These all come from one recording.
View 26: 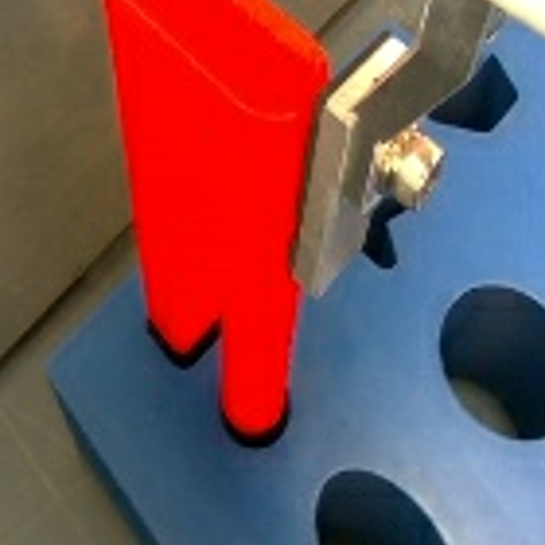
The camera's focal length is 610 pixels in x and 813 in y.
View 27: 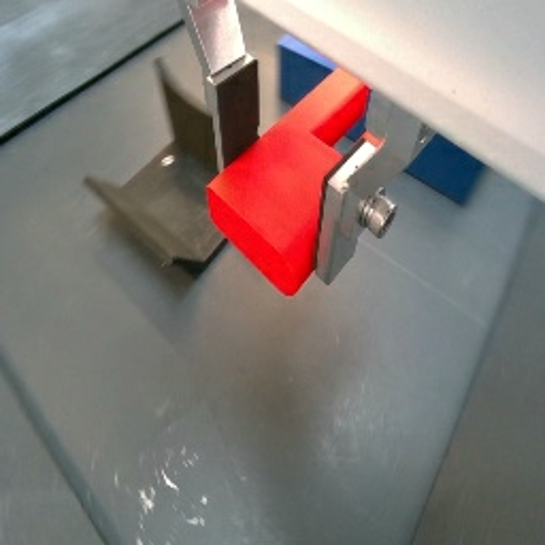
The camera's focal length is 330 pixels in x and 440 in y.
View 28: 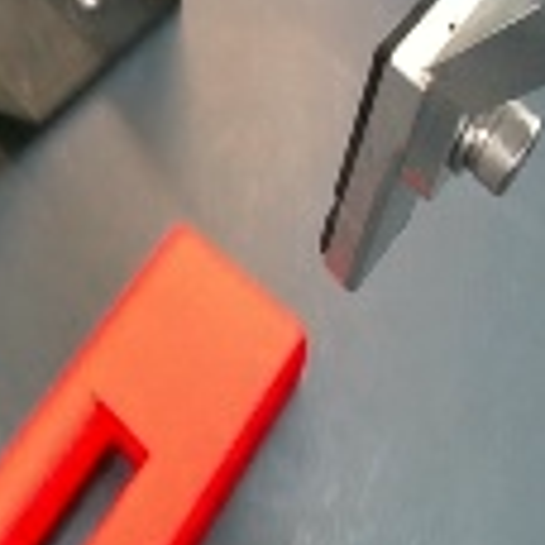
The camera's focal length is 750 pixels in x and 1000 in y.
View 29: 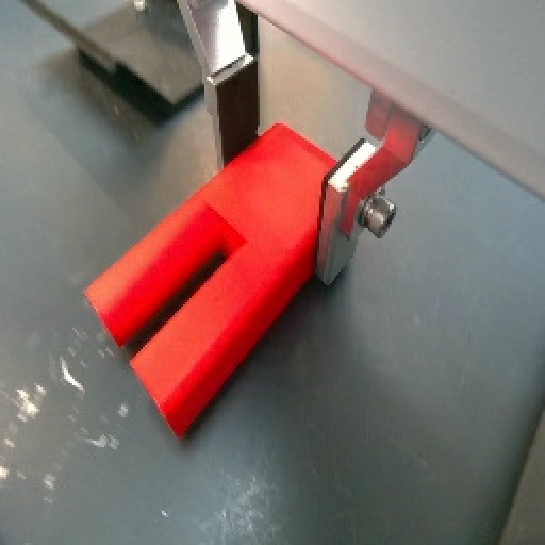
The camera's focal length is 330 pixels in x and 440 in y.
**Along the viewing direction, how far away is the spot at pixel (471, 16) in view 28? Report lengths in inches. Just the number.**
4.3

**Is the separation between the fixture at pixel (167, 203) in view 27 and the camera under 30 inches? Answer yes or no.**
Yes

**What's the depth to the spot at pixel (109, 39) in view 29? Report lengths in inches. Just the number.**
9.4

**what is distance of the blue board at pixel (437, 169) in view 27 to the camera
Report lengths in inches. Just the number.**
12.1

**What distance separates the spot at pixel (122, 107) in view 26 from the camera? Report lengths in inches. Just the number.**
5.7

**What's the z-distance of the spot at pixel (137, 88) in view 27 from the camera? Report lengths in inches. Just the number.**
16.9

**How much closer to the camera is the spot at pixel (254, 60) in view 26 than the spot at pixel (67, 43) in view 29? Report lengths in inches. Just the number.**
5.5

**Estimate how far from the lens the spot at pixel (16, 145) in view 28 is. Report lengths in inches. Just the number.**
10.6

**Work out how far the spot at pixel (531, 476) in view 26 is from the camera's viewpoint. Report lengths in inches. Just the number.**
7.4

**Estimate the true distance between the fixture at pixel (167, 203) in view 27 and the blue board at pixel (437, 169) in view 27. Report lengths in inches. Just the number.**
10.1

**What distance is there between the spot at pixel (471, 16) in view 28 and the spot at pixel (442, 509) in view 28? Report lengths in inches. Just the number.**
5.6

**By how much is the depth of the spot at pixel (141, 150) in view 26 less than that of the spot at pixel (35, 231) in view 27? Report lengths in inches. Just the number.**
6.8

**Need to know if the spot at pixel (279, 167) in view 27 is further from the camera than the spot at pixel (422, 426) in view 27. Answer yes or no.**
No

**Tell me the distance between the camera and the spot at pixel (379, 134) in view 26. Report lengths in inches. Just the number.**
4.4

